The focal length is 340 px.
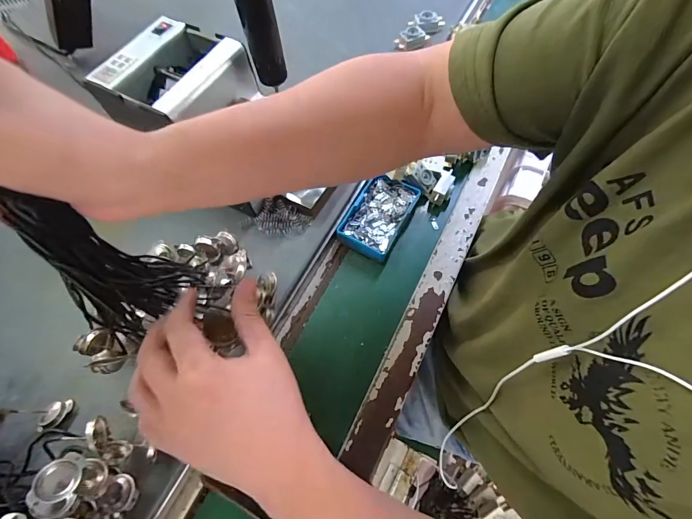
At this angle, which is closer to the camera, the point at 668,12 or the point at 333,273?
the point at 668,12

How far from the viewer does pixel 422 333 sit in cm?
40.4

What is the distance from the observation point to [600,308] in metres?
0.214

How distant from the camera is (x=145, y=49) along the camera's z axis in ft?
1.222

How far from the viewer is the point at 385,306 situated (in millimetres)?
425

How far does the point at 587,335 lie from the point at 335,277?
275 mm

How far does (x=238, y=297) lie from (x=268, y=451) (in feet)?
0.336

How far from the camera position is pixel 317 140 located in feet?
0.787

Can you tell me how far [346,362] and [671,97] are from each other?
0.341 metres

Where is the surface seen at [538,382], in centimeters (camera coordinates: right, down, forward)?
(14.9, 9.6, 26.6)

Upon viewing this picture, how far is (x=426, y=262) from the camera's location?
0.451m

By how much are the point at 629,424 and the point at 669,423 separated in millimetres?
21

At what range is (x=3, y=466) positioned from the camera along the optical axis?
1.064 ft

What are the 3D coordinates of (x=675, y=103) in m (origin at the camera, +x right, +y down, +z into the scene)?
(0.171, -0.081, 0.178)

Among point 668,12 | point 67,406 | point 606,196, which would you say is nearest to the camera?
point 668,12

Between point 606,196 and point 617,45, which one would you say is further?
point 606,196

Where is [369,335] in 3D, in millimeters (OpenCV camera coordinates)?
(28, 91, 411)

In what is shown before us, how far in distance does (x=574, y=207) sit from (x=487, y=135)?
8.1 cm

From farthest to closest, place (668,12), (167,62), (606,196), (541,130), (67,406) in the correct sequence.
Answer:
(167,62) > (67,406) > (541,130) > (606,196) > (668,12)

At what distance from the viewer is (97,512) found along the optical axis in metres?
0.283

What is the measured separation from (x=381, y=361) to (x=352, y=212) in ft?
0.632

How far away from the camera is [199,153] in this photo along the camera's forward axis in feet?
0.657
